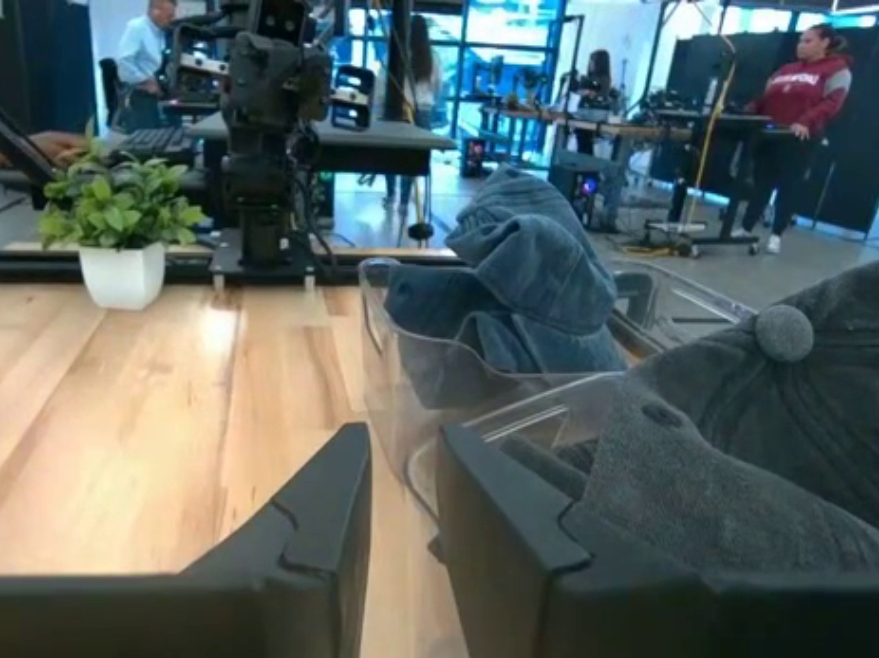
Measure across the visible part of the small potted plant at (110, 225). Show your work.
Real size: about 13.2 cm
Edges: (82, 272), (152, 159)
Size in the image = sqrt((152 - 82)^2 + (272 - 159)^2) = 133 px
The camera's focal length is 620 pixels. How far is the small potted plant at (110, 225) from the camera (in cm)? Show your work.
Depth = focal length * real size / size in the image = 620 * 13.2 / 133 = 61.5 cm
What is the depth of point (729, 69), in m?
3.597
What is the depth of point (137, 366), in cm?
52.2
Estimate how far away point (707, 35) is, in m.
3.769
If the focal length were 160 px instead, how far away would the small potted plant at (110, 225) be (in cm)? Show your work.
Depth = focal length * real size / size in the image = 160 * 13.2 / 133 = 15.9 cm
